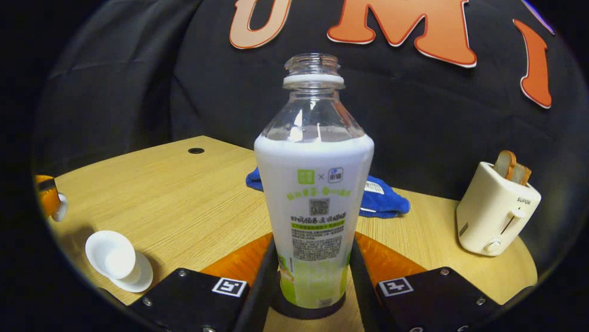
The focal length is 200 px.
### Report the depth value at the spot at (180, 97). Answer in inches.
28.2 inches, roughly.

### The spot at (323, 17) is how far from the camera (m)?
The camera is 0.336 meters from the spot at (323, 17).

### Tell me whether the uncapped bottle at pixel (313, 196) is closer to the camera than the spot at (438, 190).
yes

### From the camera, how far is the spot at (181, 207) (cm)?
Looks like 30.7 centimeters.

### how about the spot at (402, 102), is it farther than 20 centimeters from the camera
yes

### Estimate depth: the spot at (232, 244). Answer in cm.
About 24.9 centimeters from the camera.

